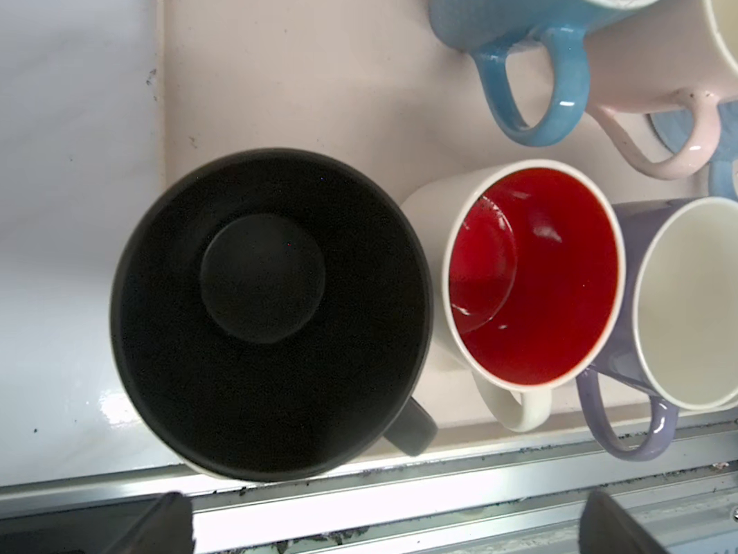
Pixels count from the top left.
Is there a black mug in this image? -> Yes.
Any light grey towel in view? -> No.
